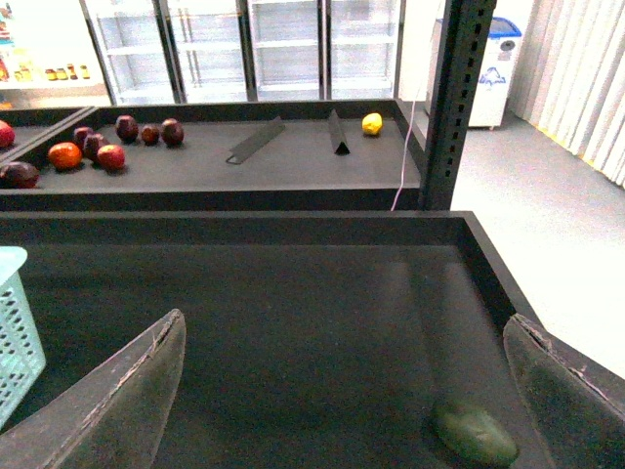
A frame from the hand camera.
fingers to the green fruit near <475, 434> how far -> About 42.2 cm.
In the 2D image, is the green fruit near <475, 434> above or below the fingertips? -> Below.
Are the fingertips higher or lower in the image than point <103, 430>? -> Higher.
